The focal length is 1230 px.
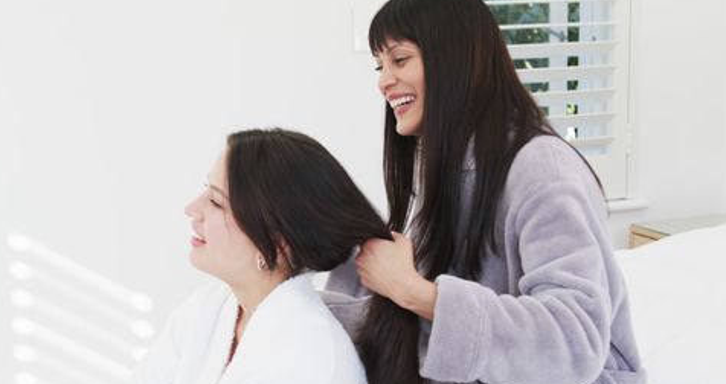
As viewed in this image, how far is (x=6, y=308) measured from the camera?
308cm

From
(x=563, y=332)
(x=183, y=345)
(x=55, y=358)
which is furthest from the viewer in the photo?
(x=55, y=358)

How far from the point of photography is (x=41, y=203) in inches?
121

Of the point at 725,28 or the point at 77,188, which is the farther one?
the point at 725,28

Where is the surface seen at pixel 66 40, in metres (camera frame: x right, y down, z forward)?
(-0.73, -0.38, 3.04)

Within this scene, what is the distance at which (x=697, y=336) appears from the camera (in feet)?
6.92

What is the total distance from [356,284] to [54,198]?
57.8 inches

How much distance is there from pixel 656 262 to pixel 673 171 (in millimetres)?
1366

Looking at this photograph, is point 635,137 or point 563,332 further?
point 635,137

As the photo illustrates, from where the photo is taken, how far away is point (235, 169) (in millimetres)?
1611

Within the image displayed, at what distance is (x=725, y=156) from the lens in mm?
3953

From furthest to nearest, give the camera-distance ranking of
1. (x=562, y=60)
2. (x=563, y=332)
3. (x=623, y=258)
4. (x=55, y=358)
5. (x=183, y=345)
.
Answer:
(x=562, y=60) > (x=55, y=358) > (x=623, y=258) > (x=183, y=345) > (x=563, y=332)

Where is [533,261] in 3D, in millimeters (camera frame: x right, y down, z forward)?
(212, 87, 1537)

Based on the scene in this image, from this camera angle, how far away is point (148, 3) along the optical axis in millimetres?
3105

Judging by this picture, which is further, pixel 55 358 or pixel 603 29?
pixel 603 29

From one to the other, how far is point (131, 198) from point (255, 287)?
5.14 feet

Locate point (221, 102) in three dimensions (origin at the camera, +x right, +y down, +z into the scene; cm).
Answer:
(-37, -23, 323)

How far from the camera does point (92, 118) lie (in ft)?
10.1

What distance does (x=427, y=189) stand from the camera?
5.52 feet

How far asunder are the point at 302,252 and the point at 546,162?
337mm

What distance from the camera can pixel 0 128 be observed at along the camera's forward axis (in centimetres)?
301

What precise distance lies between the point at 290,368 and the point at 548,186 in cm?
40

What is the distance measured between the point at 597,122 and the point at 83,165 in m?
1.58
